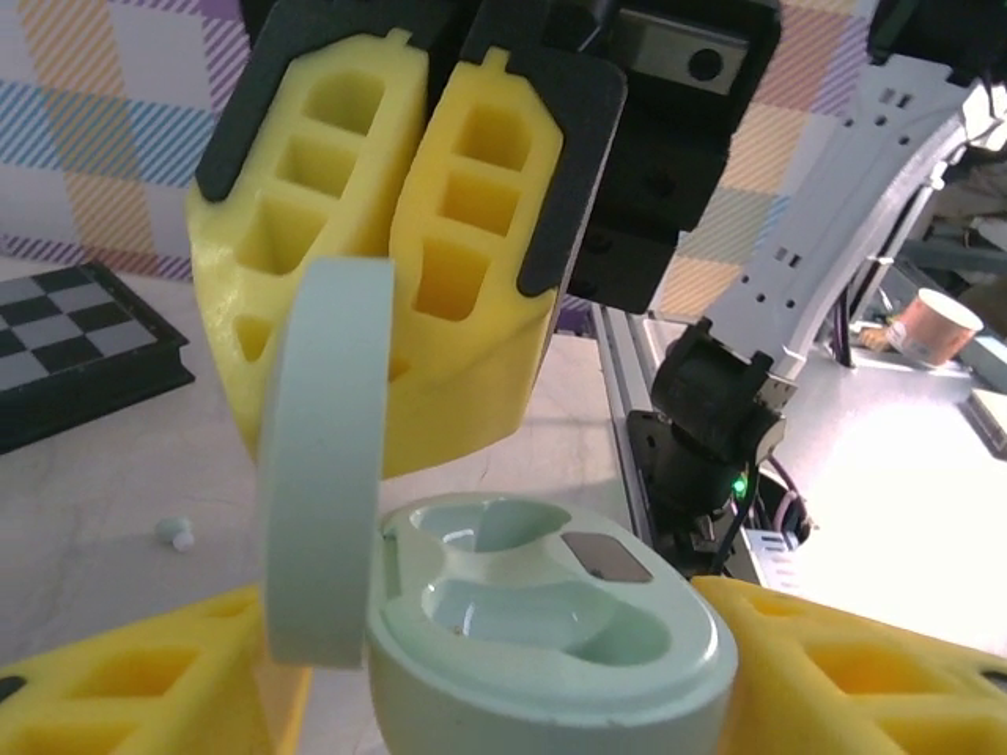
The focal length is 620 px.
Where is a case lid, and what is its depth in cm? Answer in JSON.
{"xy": [323, 412], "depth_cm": 6.5}
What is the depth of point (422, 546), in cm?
9.1
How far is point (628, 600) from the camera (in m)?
0.081
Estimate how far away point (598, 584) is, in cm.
8.3
